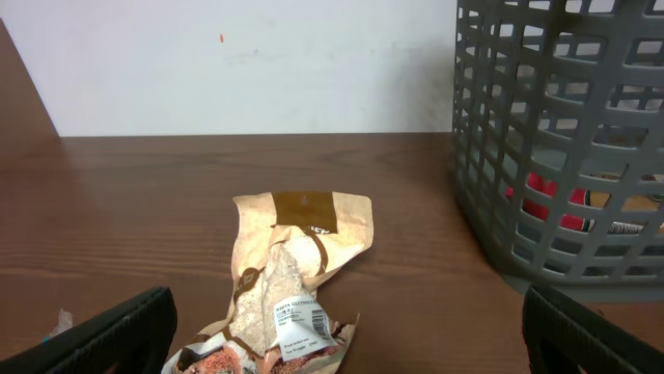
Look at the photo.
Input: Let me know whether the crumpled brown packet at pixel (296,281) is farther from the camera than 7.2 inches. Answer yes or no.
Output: Yes
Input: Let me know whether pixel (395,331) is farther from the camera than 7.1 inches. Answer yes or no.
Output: Yes
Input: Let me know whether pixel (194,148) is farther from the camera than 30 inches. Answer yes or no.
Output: No
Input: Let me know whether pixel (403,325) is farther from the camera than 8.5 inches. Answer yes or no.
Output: Yes
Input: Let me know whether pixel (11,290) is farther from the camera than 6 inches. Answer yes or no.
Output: Yes
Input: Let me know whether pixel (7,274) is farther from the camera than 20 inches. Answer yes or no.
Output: No
